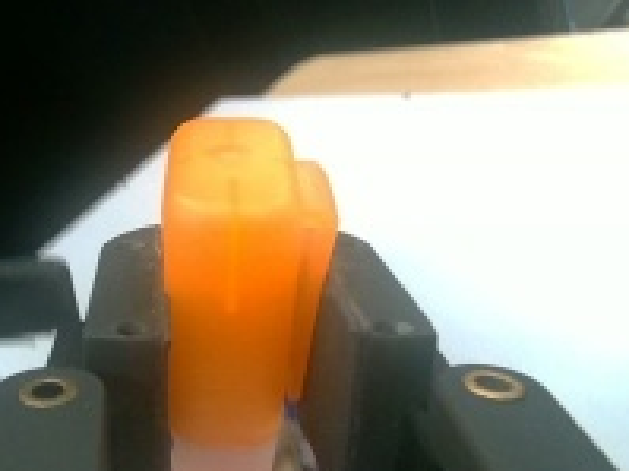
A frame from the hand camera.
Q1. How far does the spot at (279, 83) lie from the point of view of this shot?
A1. 652 millimeters

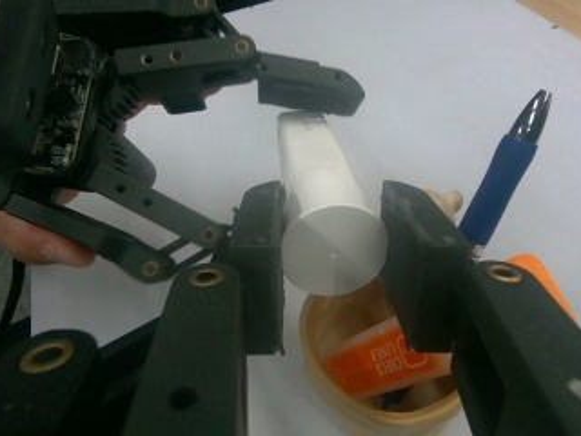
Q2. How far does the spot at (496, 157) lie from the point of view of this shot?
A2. 130 millimeters

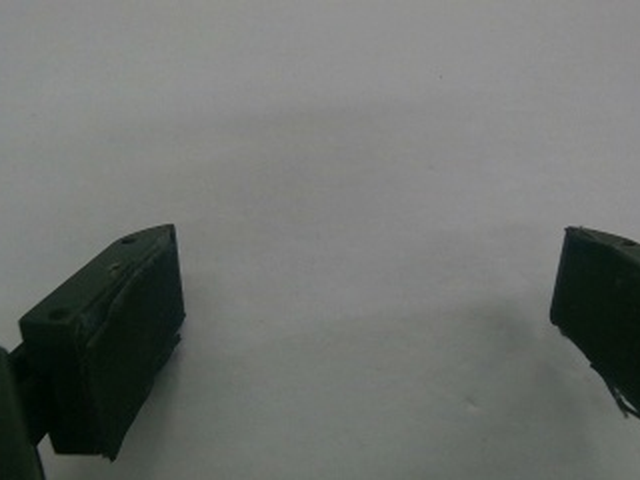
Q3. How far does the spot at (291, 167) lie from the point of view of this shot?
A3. 122 millimeters

